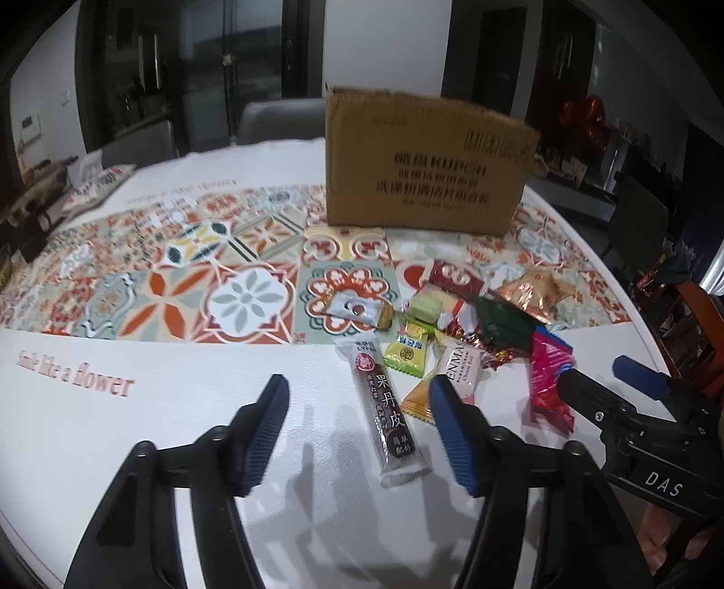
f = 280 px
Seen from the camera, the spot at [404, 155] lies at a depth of 24.7cm.
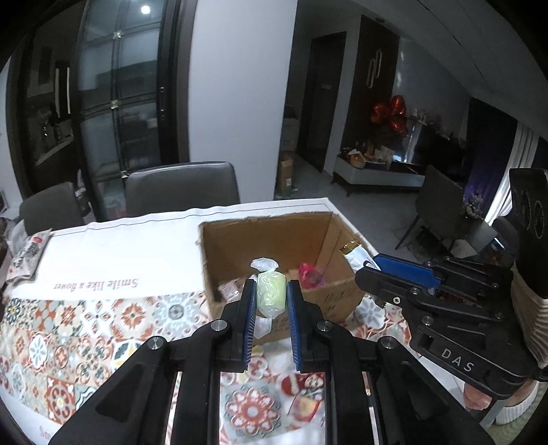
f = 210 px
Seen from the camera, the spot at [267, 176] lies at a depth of 148.9cm.
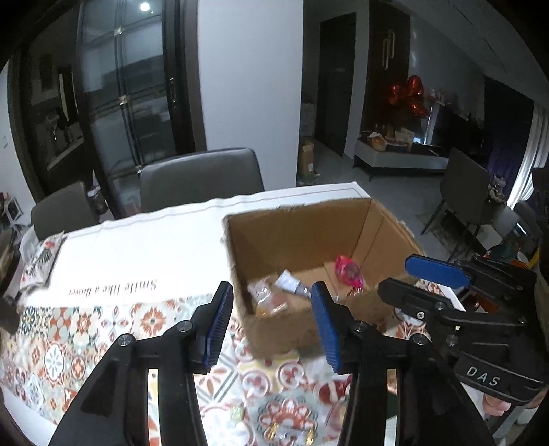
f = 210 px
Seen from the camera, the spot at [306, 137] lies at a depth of 332.2cm.
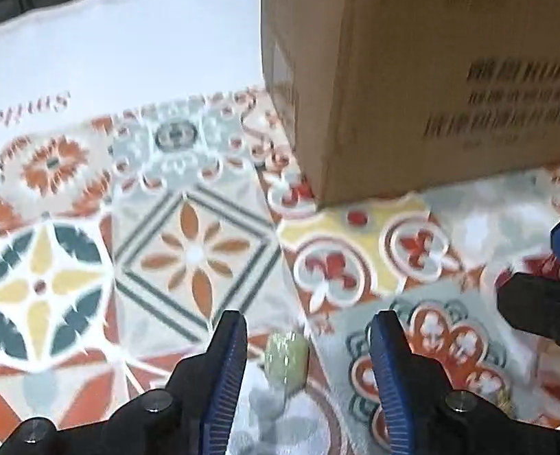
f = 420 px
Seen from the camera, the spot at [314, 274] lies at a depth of 21.5cm.
